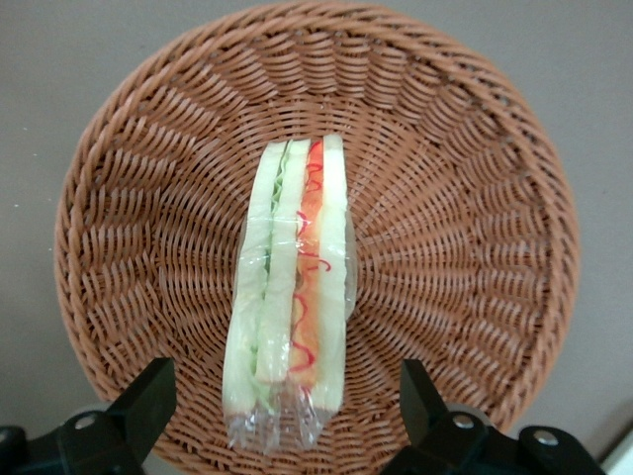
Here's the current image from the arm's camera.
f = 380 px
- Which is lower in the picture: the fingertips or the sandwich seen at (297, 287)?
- the fingertips
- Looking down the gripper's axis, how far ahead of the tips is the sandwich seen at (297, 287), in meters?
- approximately 0.007m
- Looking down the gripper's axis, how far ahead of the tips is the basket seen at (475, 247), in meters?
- approximately 0.095m
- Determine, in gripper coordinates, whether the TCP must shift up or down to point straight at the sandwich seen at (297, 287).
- up
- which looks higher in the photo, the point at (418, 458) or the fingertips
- the fingertips
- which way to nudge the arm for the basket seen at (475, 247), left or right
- right
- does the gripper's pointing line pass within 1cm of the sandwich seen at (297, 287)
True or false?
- false
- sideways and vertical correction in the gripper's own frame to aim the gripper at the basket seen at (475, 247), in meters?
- 0.116m to the right / 0.034m up
